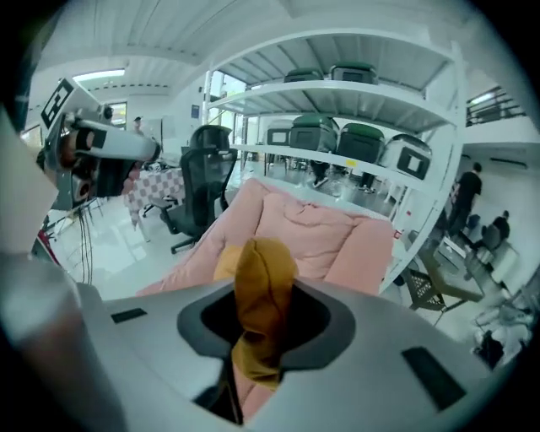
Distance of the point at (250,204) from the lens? 0.55 m.
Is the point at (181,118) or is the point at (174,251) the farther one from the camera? The point at (181,118).
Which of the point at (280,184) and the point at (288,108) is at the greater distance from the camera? The point at (280,184).
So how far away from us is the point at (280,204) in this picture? 0.52 m.
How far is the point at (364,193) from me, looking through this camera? 3.15 m.
